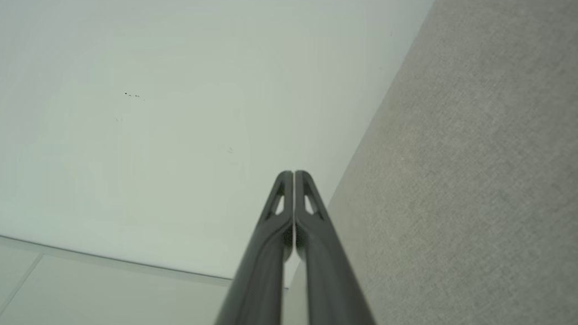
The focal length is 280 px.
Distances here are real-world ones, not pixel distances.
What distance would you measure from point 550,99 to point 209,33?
57.5 cm

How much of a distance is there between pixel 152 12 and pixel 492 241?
2.199 feet

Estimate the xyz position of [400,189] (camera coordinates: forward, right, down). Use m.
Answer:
(0.291, 0.119, 0.028)

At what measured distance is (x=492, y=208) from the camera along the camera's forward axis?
0.592 ft

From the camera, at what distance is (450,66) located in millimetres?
259

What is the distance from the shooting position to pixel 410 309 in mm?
232

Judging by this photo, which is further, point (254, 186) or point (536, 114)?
point (254, 186)

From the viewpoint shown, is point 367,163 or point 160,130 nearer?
point 367,163

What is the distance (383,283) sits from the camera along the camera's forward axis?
277 millimetres

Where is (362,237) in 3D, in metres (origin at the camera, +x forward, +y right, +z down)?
(0.350, 0.094, 0.097)

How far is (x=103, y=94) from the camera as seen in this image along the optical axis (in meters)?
0.666

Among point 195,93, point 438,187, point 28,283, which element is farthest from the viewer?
point 28,283

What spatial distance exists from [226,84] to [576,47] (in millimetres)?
584

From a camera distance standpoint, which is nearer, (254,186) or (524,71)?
(524,71)

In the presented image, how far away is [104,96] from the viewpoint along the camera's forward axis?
26.40 inches

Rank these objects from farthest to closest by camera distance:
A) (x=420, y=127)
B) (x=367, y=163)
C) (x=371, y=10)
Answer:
(x=371, y=10)
(x=367, y=163)
(x=420, y=127)

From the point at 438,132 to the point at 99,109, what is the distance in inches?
30.26

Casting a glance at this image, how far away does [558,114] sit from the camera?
15.2cm

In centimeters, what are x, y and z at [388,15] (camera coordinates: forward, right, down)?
(52.7, 19.5, -28.8)

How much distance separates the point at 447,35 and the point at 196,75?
20.34 inches

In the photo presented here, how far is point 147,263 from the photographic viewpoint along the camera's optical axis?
1.029 m

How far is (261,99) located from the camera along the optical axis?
64.5 cm

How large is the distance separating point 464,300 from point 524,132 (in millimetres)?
120
